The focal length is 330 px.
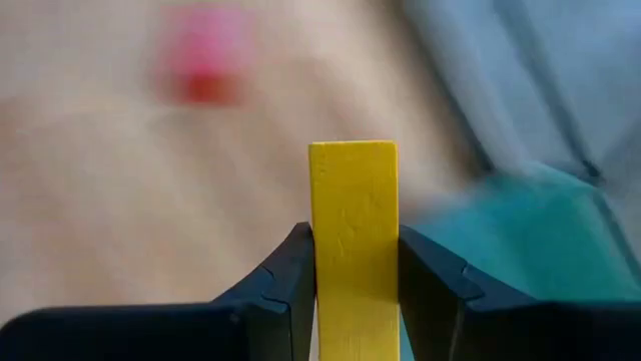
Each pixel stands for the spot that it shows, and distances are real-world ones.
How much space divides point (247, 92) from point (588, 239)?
232 millimetres

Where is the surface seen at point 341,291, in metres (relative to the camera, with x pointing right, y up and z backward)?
(0.004, -0.030, -0.090)

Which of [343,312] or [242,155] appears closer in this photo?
[343,312]

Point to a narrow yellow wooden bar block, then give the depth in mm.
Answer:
(353,241), 91 mm

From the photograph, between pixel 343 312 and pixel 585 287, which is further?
pixel 585 287

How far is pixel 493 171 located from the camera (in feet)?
0.833

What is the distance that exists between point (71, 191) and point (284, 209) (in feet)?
0.391

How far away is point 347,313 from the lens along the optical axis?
9.1 centimetres

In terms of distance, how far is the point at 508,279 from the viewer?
25.6cm

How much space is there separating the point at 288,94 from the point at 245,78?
30 mm

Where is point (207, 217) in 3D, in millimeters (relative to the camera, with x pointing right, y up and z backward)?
(-73, -22, -199)

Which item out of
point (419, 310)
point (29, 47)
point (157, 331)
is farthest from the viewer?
point (29, 47)

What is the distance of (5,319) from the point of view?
0.164 metres

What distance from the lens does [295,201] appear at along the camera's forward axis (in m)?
0.218

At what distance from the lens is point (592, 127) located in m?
0.323

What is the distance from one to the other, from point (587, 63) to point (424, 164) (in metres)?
0.230

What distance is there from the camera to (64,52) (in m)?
0.181

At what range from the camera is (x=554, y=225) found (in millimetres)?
210
